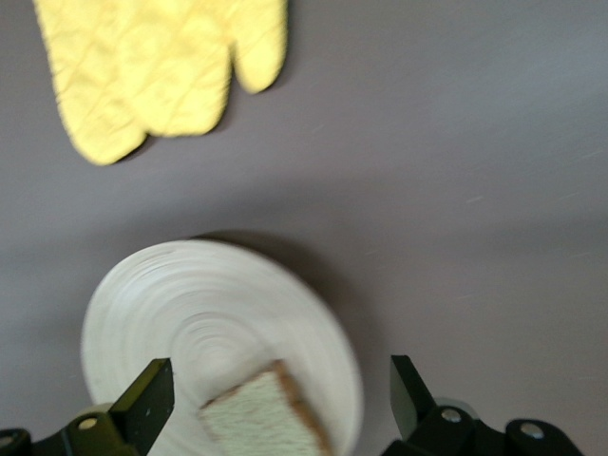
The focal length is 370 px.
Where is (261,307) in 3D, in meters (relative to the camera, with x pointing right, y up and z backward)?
(-0.043, -0.075, -0.356)

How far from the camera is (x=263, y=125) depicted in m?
0.342

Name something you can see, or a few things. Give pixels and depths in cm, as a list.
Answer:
- toast (266, 419): 36.8 cm
- plate (190, 304): 37.9 cm

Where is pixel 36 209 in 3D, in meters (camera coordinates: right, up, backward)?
(-0.321, 0.024, -0.433)

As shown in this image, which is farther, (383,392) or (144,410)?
(383,392)

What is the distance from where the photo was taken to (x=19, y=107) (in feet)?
1.337

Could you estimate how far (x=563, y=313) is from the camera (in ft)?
1.023

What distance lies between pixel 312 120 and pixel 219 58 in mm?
98

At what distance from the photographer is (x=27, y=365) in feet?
1.615

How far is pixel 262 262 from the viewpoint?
0.334 m

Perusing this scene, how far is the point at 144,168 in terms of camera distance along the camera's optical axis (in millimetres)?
384

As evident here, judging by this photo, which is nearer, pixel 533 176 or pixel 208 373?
pixel 533 176

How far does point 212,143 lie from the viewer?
35.9 centimetres

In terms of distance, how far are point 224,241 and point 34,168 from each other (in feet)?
0.813

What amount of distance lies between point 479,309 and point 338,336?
0.423 ft

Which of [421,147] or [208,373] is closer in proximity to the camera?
[421,147]

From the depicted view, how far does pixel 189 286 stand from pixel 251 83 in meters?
0.204

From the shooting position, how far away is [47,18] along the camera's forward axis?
354 millimetres
